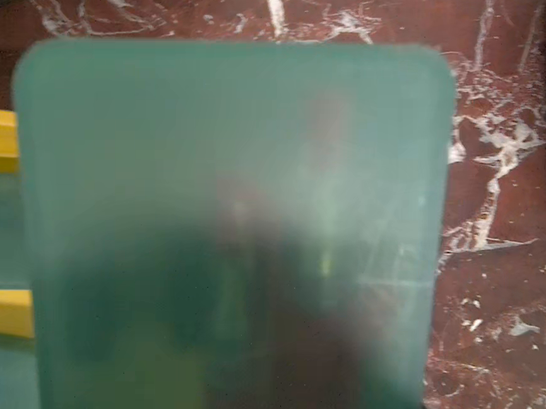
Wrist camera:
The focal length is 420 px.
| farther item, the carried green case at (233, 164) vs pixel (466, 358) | Pixel (466, 358) |
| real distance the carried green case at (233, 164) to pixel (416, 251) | 3 cm |
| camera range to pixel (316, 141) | 7 cm |
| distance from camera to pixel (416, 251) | 7 cm |
